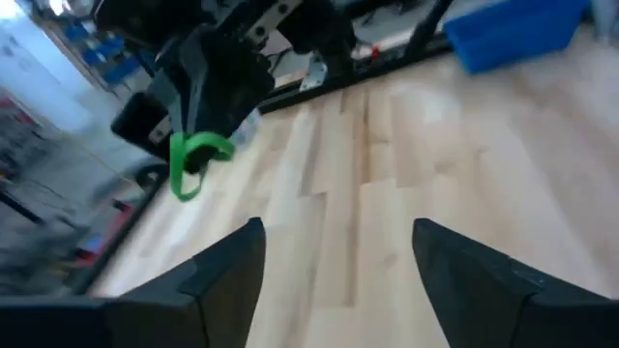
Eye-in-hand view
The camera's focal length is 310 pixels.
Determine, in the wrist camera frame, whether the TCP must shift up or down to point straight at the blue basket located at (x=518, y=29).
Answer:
up
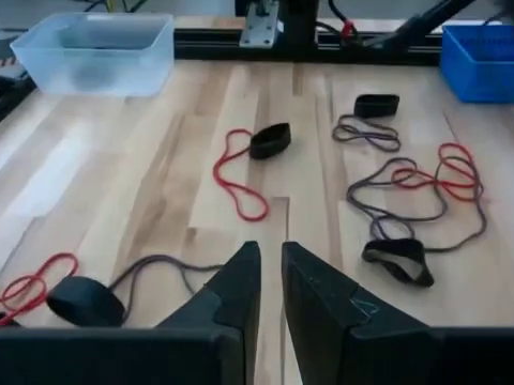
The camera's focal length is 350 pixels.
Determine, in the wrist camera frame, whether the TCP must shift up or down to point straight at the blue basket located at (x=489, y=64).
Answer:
up
